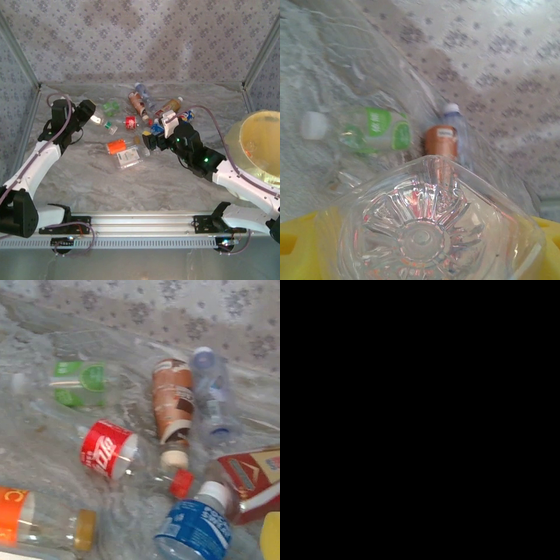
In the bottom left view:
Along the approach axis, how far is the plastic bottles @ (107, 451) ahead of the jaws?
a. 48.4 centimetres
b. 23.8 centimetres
b

